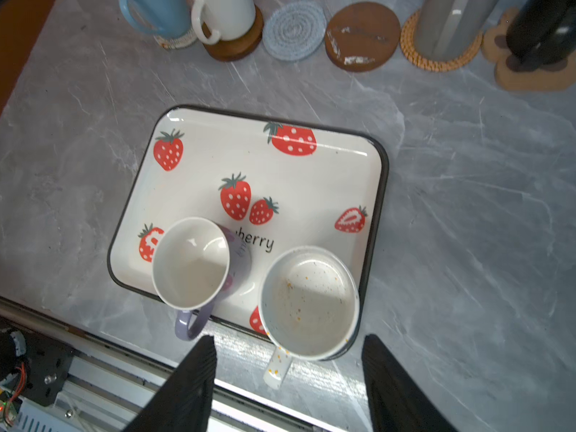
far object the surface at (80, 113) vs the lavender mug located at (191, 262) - The surface at (80, 113).
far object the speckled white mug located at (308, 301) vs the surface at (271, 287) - The speckled white mug located at (308, 301).
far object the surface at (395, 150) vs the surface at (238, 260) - The surface at (395, 150).
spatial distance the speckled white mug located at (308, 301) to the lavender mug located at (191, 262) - 15.4 cm.
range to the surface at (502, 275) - 27.4 cm.
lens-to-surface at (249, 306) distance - 31.7 cm.
